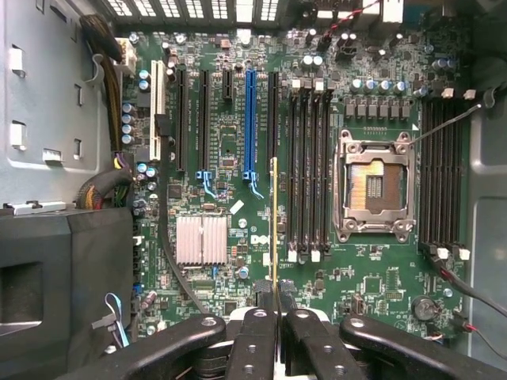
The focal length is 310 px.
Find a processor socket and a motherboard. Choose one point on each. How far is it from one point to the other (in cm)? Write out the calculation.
Processor socket: at (374, 189), depth ≈ 28.6 cm
Motherboard: at (296, 124), depth ≈ 28.3 cm
Gap across the image ≈ 9.3 cm
Depth gap = 28.6 − 28.3 = 0.3 cm
Total distance = √(gap across the image² + depth gap²) = √(9.3² + 0.3²) = 9.3 cm
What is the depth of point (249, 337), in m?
0.092
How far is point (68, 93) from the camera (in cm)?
20.8
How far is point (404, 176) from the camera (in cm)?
28.7
